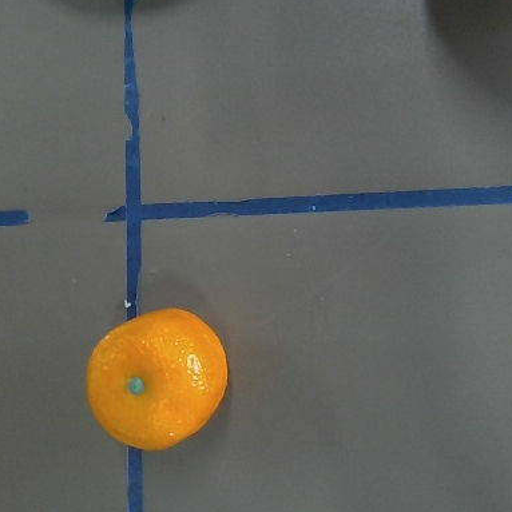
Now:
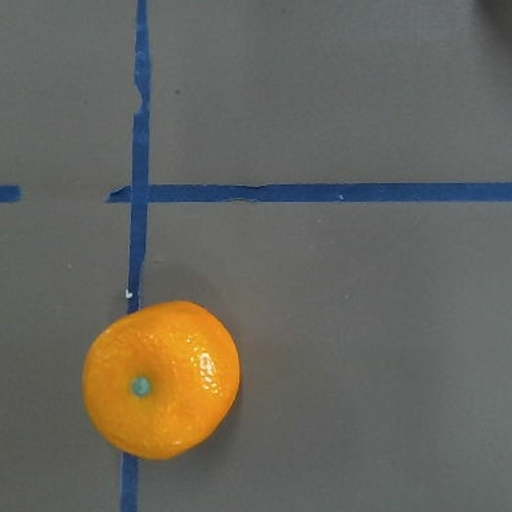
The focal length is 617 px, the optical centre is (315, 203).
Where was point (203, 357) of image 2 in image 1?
[190, 358]
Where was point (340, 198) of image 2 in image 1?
[313, 209]
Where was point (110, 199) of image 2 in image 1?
[107, 219]
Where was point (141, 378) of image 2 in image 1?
[135, 379]
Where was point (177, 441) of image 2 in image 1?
[170, 433]
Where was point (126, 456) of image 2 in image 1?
[130, 449]
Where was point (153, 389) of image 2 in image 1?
[146, 388]
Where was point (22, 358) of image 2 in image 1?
[35, 365]
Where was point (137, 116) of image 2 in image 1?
[128, 143]
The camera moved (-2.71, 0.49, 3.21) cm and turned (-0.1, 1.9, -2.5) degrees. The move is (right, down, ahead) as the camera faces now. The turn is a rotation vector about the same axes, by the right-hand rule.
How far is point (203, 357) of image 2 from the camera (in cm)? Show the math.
Same point in image 1: (190, 358)
Lens distortion: small
Without the rotation = (190, 358) rotated by (0.1, -1.9, 2.5) degrees = (162, 352)
Shift in x = 162 − 203 = -41 px
Pixels from centre = 162 − 315 = -153 px
Depth = (focal length × move right − pixels from centre × move ahead) / shift = (617 × (-2.71) − (-153) × 3.21) / (-41) = (-1672.07 − (-491.13)) / (-41) = -1180.94 / (-41) = 28.8 cm
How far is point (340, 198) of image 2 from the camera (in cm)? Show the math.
Same point in image 1: (313, 209)
Lens distortion: small
Without the rotation = (313, 209) rotated by (0.1, -1.9, 2.5) degrees = (292, 207)
Shift in x = 292 − 340 = -48 px
Pixels from centre = 292 − 315 = -23 px
Depth = (focal length × move right − pixels from centre × move ahead) / shift = (617 × (-2.71) − (-23) × 3.21) / (-48) = (-1672.07 − (-73.83)) / (-48) = -1598.24 / (-48) = 33.3 cm
